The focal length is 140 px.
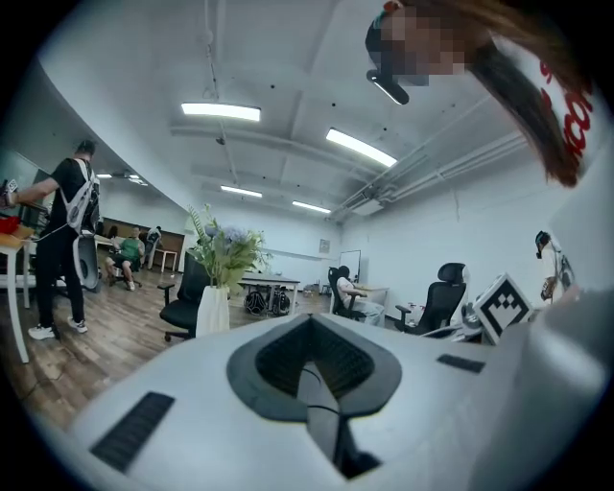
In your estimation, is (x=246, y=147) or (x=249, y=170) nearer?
(x=246, y=147)

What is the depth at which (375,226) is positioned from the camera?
4.049 m

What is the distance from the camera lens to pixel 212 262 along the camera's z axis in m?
0.272

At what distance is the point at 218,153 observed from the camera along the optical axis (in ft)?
9.975

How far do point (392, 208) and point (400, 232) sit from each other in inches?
29.61

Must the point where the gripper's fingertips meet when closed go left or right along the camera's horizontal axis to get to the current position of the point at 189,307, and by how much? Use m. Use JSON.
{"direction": "left", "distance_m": 1.147}

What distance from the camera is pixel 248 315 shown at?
2267mm

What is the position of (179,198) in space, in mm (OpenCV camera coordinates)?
(-3706, -1333, 3298)

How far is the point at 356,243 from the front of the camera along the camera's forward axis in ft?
15.866

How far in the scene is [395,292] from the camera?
116.44 inches

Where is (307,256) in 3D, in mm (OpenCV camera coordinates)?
(-3, 460, 5608)

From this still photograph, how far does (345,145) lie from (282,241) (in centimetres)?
404.0

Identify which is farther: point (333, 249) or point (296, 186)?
point (333, 249)

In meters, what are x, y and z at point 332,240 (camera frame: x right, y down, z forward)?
(1.025, -0.188, 5.906)

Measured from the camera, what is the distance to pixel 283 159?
3.276m

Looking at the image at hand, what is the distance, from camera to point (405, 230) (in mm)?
3028

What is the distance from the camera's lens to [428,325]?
3.375ft

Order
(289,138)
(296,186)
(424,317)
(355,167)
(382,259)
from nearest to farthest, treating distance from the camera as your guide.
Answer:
(424,317) → (289,138) → (355,167) → (382,259) → (296,186)

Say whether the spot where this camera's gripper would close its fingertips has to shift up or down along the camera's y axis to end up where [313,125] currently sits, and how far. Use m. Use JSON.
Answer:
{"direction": "up", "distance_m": 2.357}

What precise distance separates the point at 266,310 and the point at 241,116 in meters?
3.301

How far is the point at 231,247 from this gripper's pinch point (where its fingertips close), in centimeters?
23.4

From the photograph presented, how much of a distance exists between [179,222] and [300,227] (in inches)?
178.90

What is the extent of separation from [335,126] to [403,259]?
3.157 meters

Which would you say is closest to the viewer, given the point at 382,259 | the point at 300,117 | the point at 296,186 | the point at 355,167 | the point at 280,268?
the point at 300,117

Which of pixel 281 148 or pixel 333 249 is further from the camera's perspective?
pixel 333 249

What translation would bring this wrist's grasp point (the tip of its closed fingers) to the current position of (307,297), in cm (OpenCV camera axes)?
(-1.1, 171.1, 452.6)

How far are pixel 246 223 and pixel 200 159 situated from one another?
2.568 m
